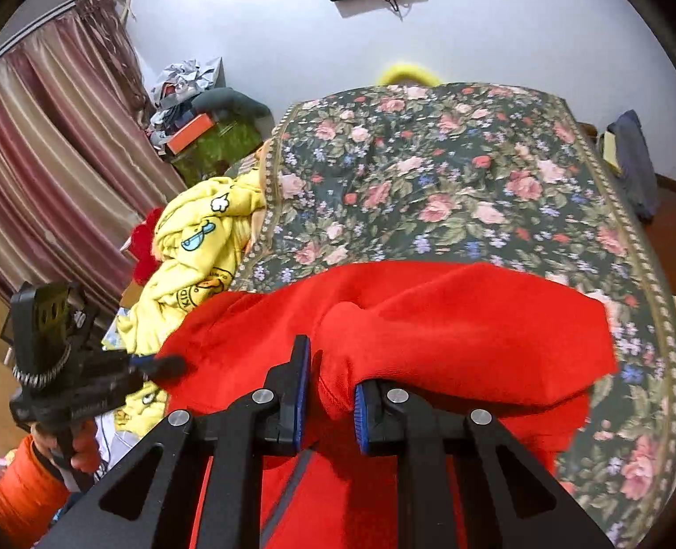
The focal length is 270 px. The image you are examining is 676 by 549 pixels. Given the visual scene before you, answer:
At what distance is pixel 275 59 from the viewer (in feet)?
3.62

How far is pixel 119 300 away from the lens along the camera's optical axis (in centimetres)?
125.4

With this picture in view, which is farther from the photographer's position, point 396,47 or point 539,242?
point 396,47

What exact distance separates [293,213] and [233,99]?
1.19 m

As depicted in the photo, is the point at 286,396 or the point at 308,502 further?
the point at 308,502

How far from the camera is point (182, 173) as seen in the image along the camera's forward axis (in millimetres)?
1452

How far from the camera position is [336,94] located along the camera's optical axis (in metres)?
0.58

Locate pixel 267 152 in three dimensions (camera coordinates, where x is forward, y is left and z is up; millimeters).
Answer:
(521, 147, 259)

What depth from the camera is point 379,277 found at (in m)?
0.23

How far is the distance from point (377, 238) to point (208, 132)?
1355 mm

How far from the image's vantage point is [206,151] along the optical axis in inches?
49.40

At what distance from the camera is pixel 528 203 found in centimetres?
30.6

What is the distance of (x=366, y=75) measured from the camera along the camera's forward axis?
106.9 cm

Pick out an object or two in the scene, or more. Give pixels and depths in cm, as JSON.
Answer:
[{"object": "bed", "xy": [443, 179], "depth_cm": 35.3}]

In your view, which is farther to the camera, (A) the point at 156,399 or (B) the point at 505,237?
(A) the point at 156,399

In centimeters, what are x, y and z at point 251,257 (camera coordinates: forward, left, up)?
(51.8, 17.0, 3.3)

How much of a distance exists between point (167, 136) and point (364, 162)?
1535 mm

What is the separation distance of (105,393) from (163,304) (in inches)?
15.03
